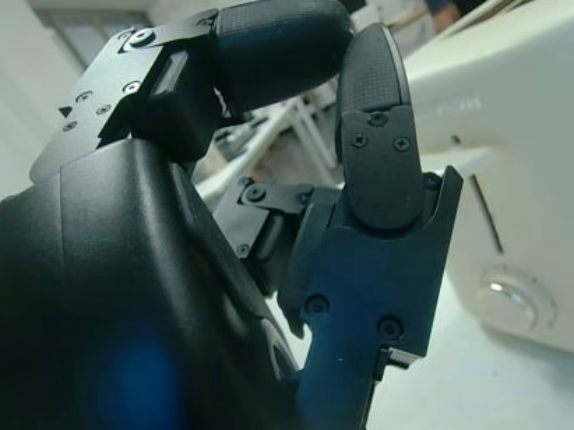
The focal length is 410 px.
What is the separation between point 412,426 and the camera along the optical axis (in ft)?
0.68

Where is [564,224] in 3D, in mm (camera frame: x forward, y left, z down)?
(152, -104, 3)

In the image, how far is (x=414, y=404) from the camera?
0.713ft

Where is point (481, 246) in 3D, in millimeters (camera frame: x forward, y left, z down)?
(191, -91, 15)

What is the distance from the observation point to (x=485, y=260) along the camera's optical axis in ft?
0.64

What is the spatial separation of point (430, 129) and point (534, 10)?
5.1 cm

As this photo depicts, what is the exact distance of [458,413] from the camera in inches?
7.77

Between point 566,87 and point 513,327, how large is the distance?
11.4 centimetres

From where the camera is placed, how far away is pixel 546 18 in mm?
130

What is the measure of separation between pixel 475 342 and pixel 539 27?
16.8cm

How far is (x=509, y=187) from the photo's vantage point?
0.529ft

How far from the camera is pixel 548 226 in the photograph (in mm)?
157

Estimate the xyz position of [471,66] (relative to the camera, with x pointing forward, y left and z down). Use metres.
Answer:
(0.147, -0.064, -0.051)

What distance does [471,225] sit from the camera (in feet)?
0.62

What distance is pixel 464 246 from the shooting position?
20.1 centimetres
